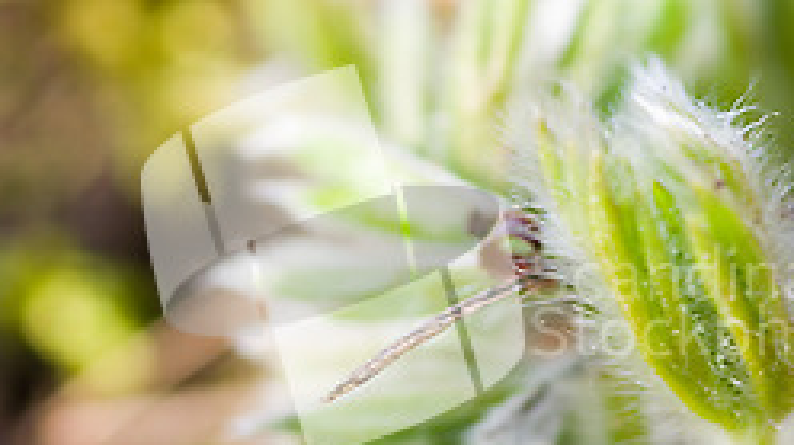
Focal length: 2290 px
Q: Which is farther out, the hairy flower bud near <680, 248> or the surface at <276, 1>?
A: The surface at <276, 1>.
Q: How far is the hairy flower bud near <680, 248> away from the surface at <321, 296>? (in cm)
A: 2.7 cm.
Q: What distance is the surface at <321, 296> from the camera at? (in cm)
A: 12.6 cm.
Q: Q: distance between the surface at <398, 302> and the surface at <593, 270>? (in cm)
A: 1.8 cm.
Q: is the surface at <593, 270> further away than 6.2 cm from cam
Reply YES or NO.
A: YES.
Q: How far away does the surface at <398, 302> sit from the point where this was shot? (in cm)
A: 12.4 cm.
